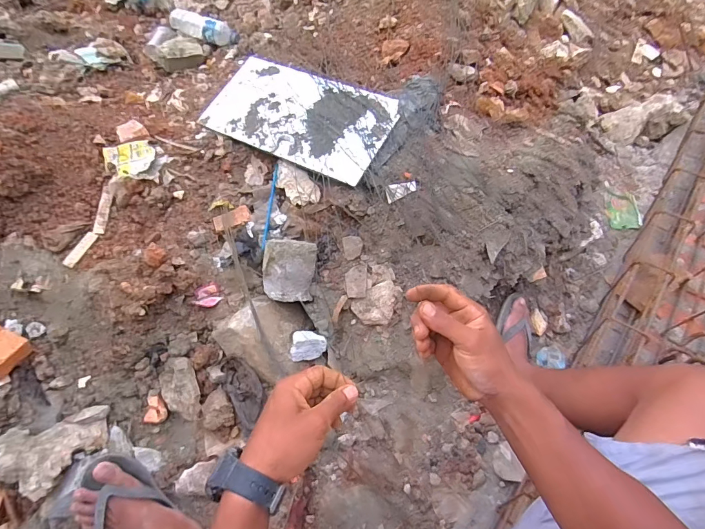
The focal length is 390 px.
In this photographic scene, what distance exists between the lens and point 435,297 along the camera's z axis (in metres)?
0.429

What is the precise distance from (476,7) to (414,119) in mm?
622

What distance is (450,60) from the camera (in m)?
1.012

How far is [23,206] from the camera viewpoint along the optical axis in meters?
0.935

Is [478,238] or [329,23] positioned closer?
[478,238]

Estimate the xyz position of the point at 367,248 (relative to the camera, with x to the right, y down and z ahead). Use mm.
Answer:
(38, -36, 900)

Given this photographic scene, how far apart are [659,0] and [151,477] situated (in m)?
2.914

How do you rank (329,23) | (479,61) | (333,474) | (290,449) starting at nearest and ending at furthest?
(290,449) < (333,474) < (479,61) < (329,23)

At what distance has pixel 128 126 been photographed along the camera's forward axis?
3.422 feet

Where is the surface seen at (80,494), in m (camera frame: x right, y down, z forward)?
(-0.470, 0.400, 0.707)

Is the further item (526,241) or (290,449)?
(526,241)

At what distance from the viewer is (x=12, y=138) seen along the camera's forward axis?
949 millimetres

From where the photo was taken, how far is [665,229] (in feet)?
3.763

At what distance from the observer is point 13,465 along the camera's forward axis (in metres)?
0.718

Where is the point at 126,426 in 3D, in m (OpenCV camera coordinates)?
(-0.452, 0.324, 0.812)

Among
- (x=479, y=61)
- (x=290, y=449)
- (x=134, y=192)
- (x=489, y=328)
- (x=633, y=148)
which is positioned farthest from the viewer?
(x=633, y=148)

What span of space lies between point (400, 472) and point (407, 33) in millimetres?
1129

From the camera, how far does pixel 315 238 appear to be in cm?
95.7

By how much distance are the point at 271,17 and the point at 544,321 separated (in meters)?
1.341

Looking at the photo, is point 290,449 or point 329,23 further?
point 329,23

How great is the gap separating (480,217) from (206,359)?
649mm

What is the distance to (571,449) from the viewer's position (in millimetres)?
386

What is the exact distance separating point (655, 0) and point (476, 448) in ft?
8.193
